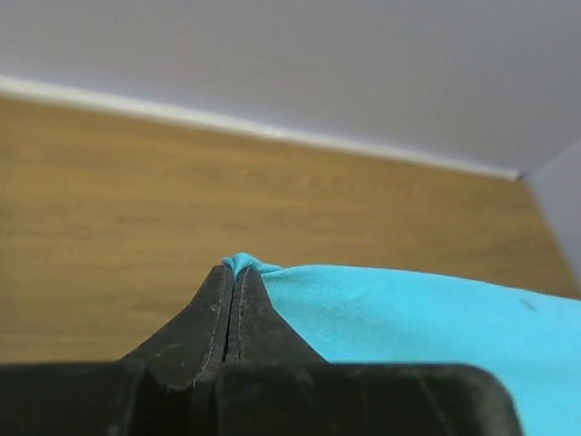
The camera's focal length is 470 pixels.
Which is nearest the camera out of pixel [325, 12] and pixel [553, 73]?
Pixel [325, 12].

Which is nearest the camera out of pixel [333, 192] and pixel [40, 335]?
Pixel [40, 335].

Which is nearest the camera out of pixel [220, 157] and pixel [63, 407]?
Pixel [63, 407].

